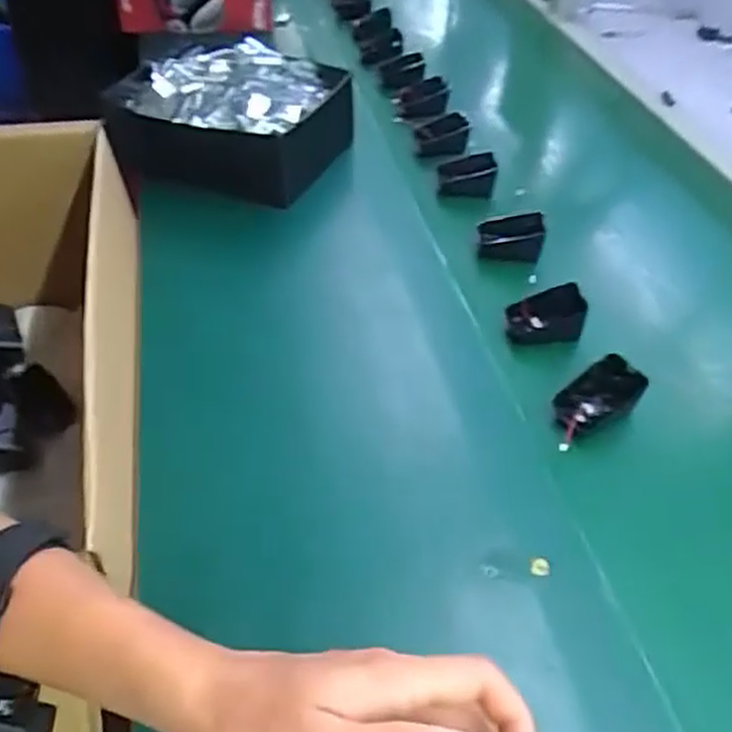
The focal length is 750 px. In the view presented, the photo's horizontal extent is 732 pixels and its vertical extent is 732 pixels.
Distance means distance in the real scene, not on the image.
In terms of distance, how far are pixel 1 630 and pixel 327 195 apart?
2.037ft

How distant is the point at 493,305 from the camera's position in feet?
2.30

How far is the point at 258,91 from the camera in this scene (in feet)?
2.85

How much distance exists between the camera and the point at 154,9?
4.040 feet

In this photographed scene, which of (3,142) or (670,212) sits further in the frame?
(670,212)

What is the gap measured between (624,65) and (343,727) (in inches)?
49.99

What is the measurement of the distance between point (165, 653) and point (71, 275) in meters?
0.61

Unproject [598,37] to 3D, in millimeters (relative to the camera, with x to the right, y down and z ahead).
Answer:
(392, -554, 1268)

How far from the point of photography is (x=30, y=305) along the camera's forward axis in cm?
85.8

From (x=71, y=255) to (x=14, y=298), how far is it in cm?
9.2

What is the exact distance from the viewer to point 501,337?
0.69 metres

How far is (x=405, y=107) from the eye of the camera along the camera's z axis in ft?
3.29

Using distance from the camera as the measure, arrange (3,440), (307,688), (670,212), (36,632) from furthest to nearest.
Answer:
1. (670,212)
2. (3,440)
3. (36,632)
4. (307,688)

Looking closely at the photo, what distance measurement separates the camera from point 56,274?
0.83 m

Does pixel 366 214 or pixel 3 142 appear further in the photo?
pixel 366 214

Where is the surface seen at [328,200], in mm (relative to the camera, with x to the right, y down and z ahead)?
(-42, -187, 853)

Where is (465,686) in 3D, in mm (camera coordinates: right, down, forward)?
(41, 131, 307)

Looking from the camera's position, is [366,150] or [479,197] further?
[366,150]

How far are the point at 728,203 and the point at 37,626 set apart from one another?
85.5 centimetres

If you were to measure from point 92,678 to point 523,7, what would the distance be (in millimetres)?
1335

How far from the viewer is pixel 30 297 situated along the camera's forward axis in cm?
85.0

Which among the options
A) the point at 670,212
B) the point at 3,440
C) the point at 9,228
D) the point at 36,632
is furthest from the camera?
the point at 670,212

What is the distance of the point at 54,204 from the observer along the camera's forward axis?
2.556 ft
